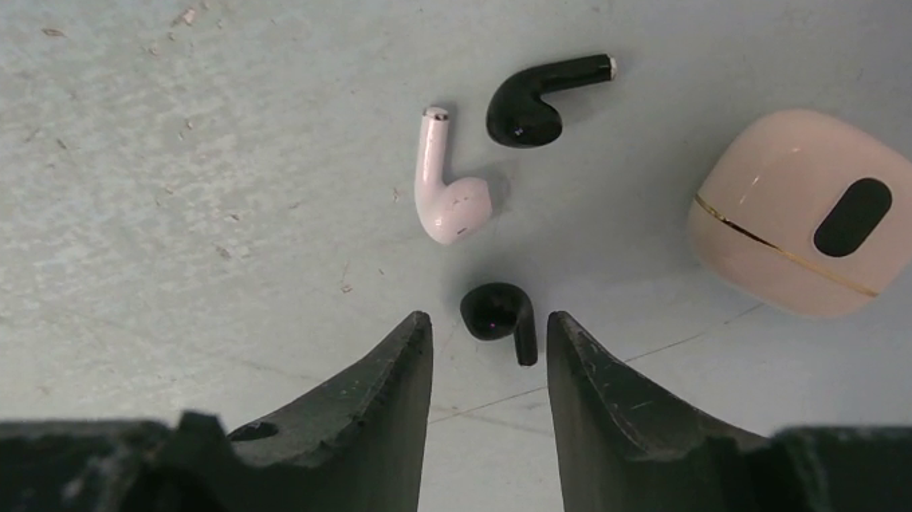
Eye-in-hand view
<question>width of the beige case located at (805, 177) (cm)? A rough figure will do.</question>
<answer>5 centimetres</answer>
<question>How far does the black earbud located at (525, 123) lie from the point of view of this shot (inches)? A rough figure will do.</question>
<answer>5 inches</answer>
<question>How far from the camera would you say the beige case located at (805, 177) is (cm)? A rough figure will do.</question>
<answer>13 centimetres</answer>
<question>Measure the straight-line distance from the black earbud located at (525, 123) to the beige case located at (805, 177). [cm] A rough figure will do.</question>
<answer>6 centimetres</answer>
